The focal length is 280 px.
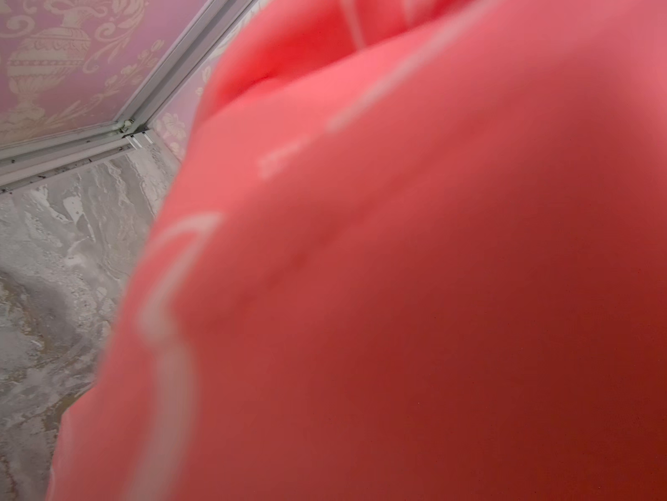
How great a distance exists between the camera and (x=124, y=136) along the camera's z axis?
0.472 meters

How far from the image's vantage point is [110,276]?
34.9 cm

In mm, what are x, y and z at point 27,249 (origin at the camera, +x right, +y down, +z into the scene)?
(-333, -1, 289)

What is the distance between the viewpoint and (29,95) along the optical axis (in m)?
0.303

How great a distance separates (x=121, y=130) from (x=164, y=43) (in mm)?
181

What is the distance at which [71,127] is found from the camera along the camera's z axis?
41.2cm

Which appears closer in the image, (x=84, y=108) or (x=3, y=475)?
(x=3, y=475)

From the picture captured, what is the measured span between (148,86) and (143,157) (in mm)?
111

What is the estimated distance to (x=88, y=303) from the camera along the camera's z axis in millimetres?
319

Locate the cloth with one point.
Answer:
[399, 259]

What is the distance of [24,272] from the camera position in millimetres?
280

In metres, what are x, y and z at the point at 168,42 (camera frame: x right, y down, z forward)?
(-0.249, -0.292, 0.405)

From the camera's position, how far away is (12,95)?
0.286m

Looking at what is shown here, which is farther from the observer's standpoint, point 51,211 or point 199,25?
point 199,25

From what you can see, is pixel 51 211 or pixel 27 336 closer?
pixel 27 336

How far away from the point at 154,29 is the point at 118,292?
0.327 m

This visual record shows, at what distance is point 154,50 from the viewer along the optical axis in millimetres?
401

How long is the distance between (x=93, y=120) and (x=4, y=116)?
0.154m
